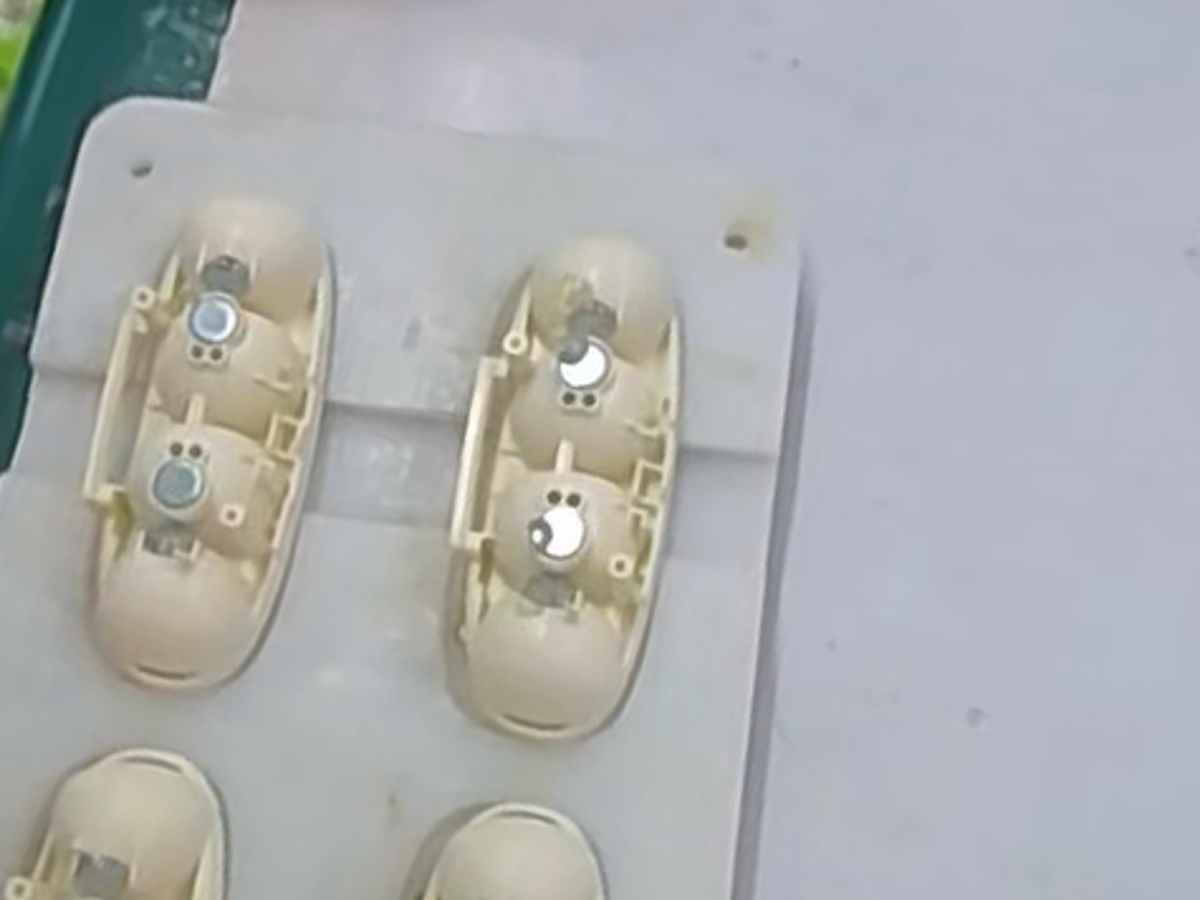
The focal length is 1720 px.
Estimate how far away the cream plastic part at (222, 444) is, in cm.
21.4
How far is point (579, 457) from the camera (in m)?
0.202
